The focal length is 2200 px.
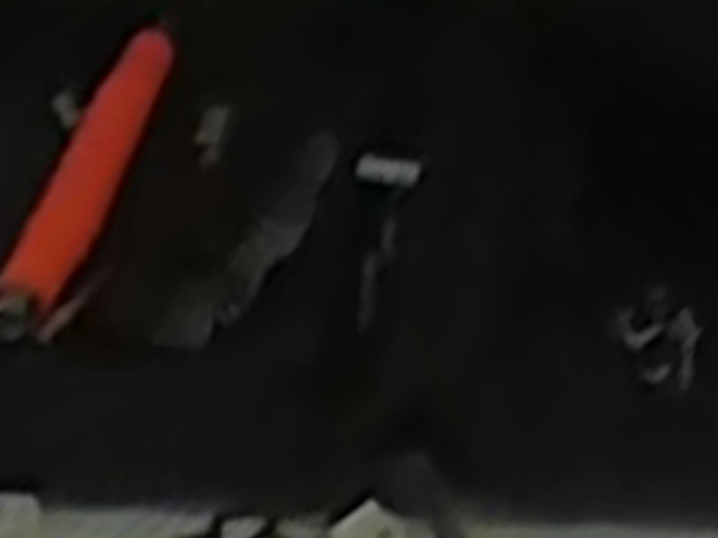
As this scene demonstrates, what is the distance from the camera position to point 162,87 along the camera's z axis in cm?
61.9

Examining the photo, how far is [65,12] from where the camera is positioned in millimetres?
668

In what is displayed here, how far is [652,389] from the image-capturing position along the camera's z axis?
510mm

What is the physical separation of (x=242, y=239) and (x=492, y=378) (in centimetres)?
8.7

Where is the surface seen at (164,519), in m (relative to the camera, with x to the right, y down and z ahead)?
(-0.043, 0.056, 0.489)

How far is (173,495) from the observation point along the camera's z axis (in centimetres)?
49.3

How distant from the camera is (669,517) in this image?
19.01 inches

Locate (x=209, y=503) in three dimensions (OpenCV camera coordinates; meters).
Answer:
(-0.033, 0.052, 0.491)

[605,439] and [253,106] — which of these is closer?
[605,439]

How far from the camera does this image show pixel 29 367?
51.4 centimetres

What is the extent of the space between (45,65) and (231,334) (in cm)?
16.9

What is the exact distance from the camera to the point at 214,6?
66.4cm

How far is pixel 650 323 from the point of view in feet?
1.71

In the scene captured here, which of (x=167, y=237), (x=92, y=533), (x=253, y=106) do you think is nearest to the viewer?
(x=92, y=533)

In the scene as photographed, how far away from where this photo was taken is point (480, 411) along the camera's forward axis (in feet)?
1.60

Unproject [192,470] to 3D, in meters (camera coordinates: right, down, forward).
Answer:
(-0.037, 0.045, 0.495)

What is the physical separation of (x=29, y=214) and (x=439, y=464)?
0.14m

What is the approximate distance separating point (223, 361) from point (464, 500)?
69 mm

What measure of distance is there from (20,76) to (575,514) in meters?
0.25

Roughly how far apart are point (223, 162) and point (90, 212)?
5.1cm

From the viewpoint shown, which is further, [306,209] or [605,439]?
[306,209]

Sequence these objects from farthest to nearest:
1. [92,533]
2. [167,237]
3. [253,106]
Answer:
[253,106] > [167,237] > [92,533]

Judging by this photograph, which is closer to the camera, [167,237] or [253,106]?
[167,237]
